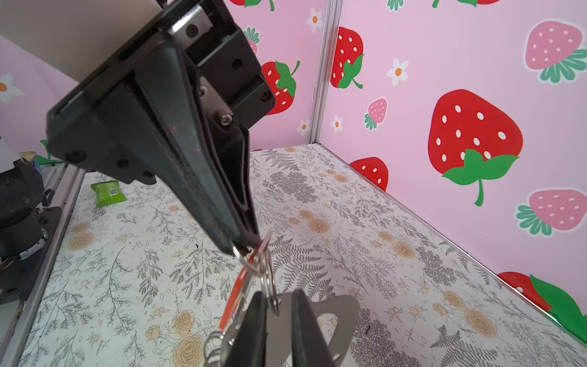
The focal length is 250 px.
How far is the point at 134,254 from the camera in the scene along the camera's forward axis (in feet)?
1.379

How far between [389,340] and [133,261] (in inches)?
16.35

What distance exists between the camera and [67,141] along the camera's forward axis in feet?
0.332

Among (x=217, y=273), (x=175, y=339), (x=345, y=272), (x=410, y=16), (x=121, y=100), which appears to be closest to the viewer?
(x=121, y=100)

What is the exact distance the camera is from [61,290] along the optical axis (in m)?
0.354

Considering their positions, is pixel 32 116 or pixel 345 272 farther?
pixel 32 116

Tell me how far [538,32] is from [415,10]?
24.4 cm

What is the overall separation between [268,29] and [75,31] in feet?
2.380

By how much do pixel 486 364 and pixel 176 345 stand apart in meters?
0.410

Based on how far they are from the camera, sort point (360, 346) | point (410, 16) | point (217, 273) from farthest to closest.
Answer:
point (410, 16) → point (217, 273) → point (360, 346)

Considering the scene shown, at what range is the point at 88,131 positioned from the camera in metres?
0.103

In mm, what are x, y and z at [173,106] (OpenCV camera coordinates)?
(-47, -29, 92)

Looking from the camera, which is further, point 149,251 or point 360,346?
point 149,251

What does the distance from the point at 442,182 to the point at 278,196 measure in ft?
1.246

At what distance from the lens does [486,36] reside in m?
0.463

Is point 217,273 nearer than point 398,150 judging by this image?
Yes

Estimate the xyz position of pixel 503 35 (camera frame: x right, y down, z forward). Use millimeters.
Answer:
(372, -248, 443)

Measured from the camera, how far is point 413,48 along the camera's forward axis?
0.585m

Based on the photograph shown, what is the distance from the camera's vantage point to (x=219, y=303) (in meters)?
0.374

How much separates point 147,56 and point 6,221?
1.502 ft

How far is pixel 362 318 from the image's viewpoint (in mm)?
387

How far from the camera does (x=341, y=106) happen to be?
32.53 inches

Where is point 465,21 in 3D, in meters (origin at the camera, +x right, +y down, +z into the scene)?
(0.339, -0.302, 0.487)
